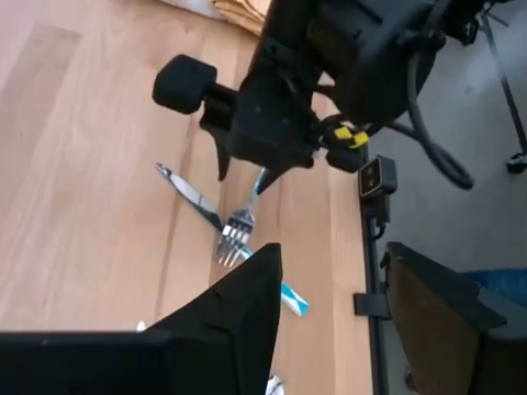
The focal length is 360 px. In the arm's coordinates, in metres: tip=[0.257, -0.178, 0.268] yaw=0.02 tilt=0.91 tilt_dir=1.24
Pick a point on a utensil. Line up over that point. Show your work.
Utensil: pixel (238, 226)
Going straight down, the gripper lands at: (193, 347)
Error right in the image ≈ 0.032 m
Error up in the image ≈ 0.126 m
Image right, in the arm's axes = (cos(yaw), sin(yaw)) = (cos(0.02), sin(0.02)) = (1.000, 0.020)
Image up, in the arm's axes = (-sin(yaw), cos(yaw)) = (-0.020, 1.000)
Move = error right × image right + error up × image up = 0.032 × (1.000, 0.020) + 0.126 × (-0.020, 1.000) = (0.029, 0.127) m
Goal = tip + move = (0.257, -0.178) + (0.029, 0.127) = (0.286, -0.051) m
Length of the move = √(0.029² + 0.127²) = 0.130 m
Lined up to begin with (within 0.02 m)? 0.130 ≥ 0.02, so no
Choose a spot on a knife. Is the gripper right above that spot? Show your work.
Knife: pixel (294, 302)
Going straight down, the gripper lands at: (193, 347)
Error right in the image ≈ 0.099 m
Error up in the image ≈ 0.049 m
Image right, in the arm's axes = (cos(yaw), sin(yaw)) = (cos(0.02), sin(0.02)) = (1.000, 0.020)
Image up, in the arm's axes = (-sin(yaw), cos(yaw)) = (-0.020, 1.000)
Move = error right × image right + error up × image up = 0.099 × (1.000, 0.020) + 0.049 × (-0.020, 1.000) = (0.098, 0.051) m
Goal = tip + move = (0.257, -0.178) + (0.098, 0.051) = (0.355, -0.127) m
Length of the move = √(0.098² + 0.051²) = 0.110 m
Lined up (within 0.02 m)? 0.110 ≥ 0.02, so no
